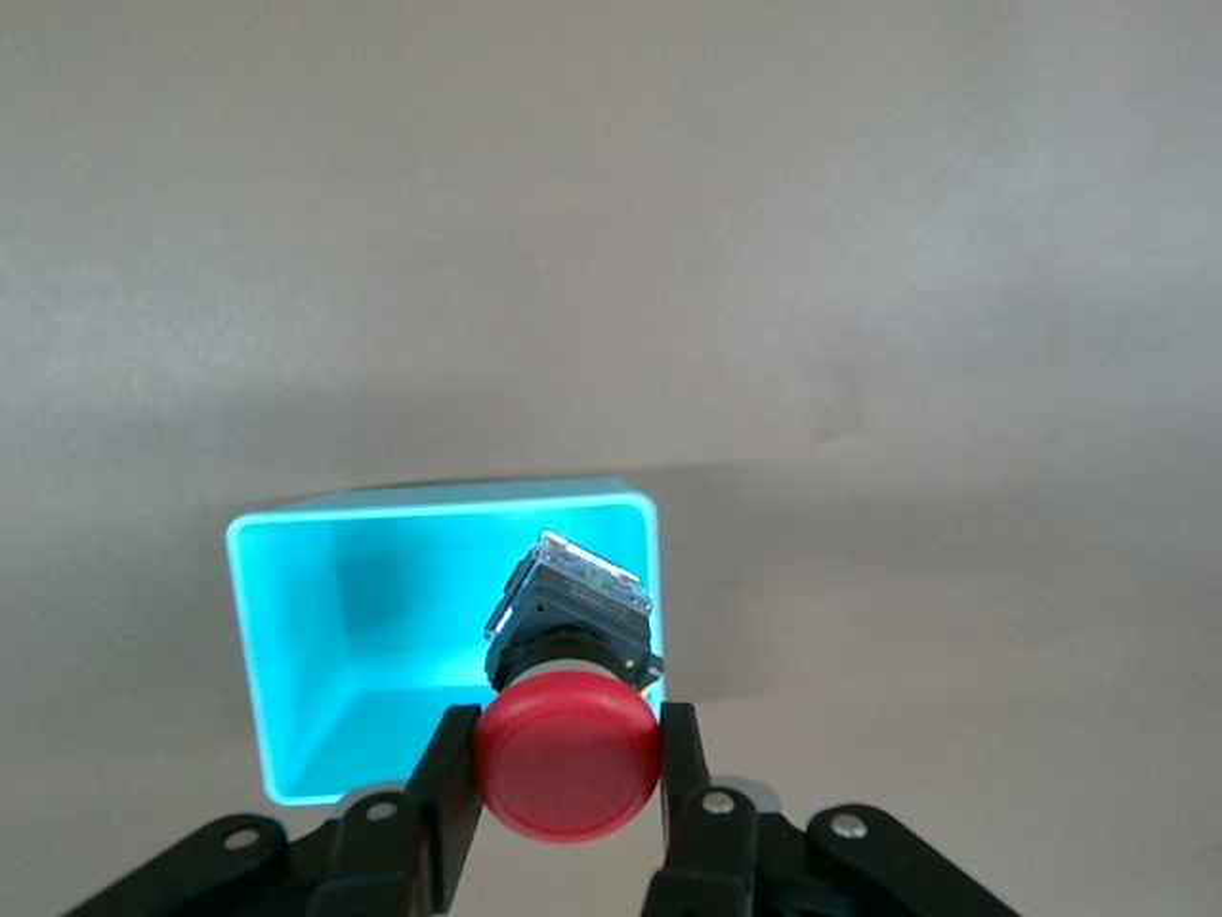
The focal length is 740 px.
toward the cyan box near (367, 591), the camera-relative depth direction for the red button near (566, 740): farther
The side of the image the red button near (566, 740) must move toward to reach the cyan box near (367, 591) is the left.
